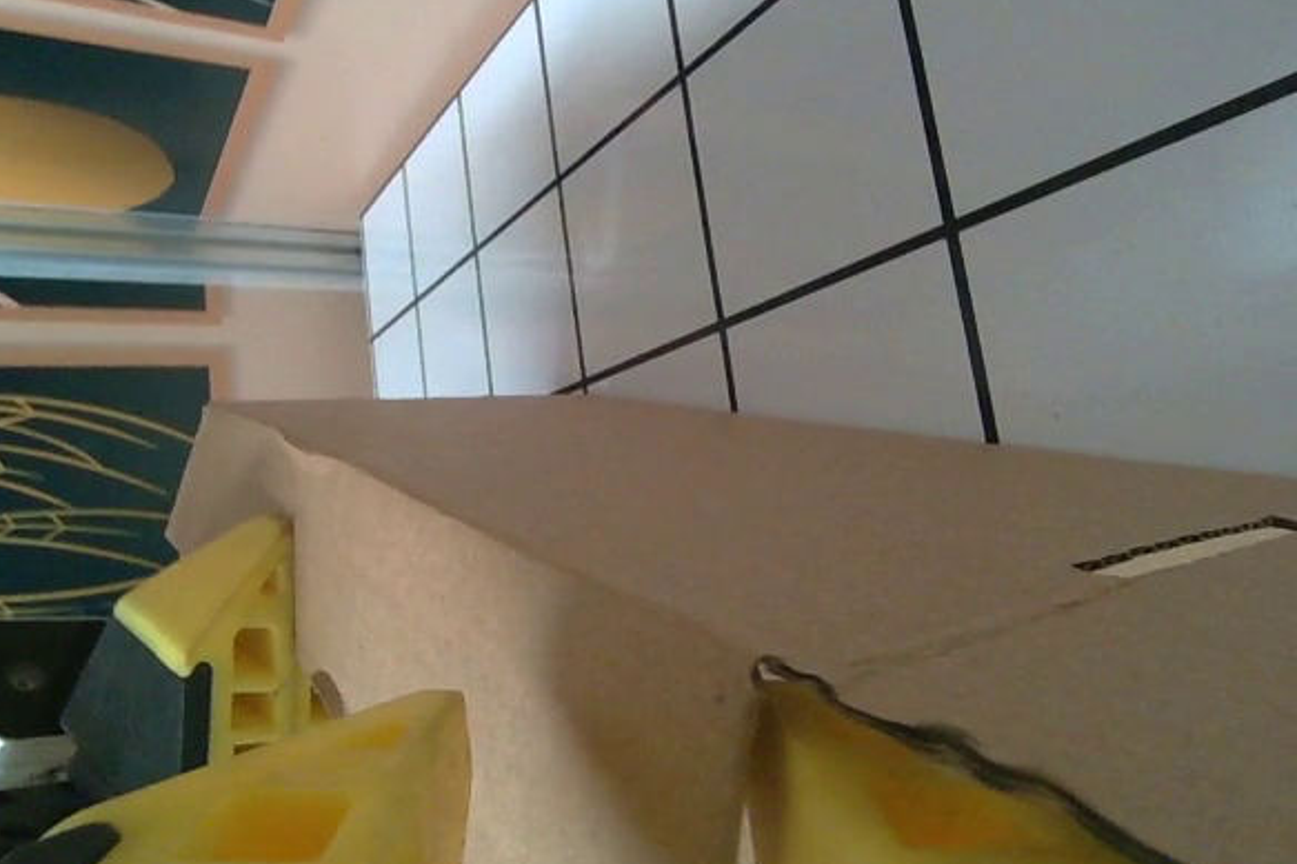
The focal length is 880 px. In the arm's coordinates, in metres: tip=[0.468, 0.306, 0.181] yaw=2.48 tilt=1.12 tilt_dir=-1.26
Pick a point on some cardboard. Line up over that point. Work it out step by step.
Cardboard: pixel (578, 560)
Spot straight below the gripper: (638, 726)
Offset right in the picture ≈ -0.017 m
Offset up in the picture ≈ 0.016 m
Picture right, in the arm's axes = (cos(yaw), sin(yaw)) = (cos(2.48), sin(2.48)) = (-0.789, 0.614)
Picture up, in the arm's axes = (-sin(yaw), cos(yaw)) = (-0.614, -0.789)
Move = offset right × picture right + offset up × picture up = -0.017 × (-0.789, 0.614) + 0.016 × (-0.614, -0.789) = (0.004, -0.023) m
Goal = tip + move = (0.468, 0.306) + (0.004, -0.023) = (0.472, 0.283) m
Distance to move = √(0.004² + (-0.023)²) = 0.023 m
Lined up before the move (within 0.02 m)? 0.023 ≥ 0.02, so no
